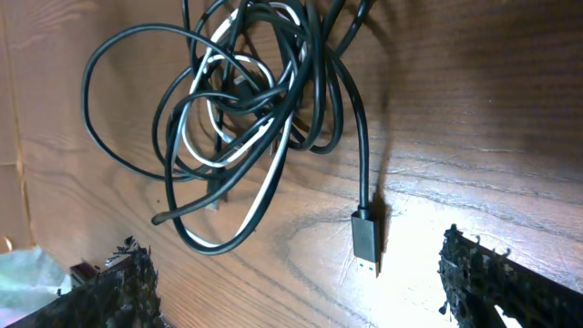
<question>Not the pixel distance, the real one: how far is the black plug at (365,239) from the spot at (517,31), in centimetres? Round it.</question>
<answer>Approx. 12 centimetres.</answer>
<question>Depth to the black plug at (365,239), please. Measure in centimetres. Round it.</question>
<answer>Approx. 17 centimetres.</answer>
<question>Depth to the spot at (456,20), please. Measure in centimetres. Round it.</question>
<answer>Approx. 13 centimetres.</answer>
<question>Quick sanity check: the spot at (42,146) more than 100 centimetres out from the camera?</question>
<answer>No.</answer>
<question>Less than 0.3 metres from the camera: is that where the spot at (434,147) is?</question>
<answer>Yes.</answer>
